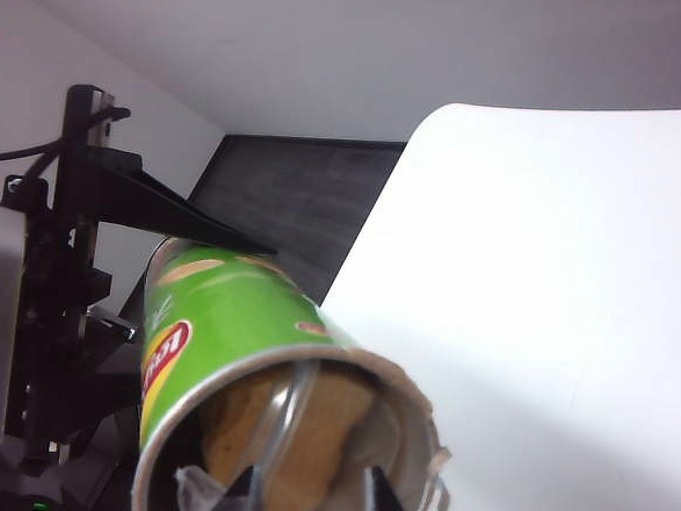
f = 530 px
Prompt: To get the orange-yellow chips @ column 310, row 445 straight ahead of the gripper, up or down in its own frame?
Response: Down.

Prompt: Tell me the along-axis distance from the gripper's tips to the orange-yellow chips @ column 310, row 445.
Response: 0.9 in.

